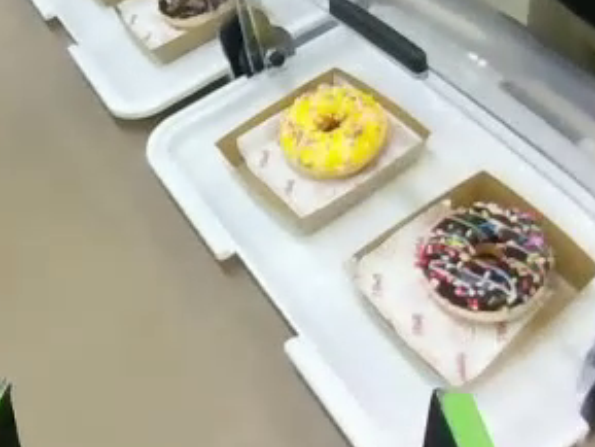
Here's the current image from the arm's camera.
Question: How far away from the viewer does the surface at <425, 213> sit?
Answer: About 56.6 centimeters.

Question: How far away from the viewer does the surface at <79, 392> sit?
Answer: About 55.9 centimeters.

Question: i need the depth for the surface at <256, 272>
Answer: About 57.8 centimeters.

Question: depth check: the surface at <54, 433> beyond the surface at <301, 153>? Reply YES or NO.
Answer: NO.

